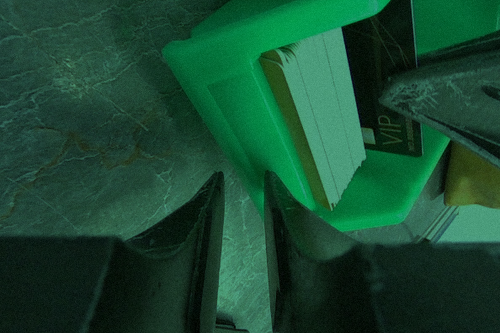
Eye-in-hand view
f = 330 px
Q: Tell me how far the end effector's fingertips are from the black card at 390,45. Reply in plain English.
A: Distance from the claw tips to the black card at 390,45 is estimated at 0.085 metres.
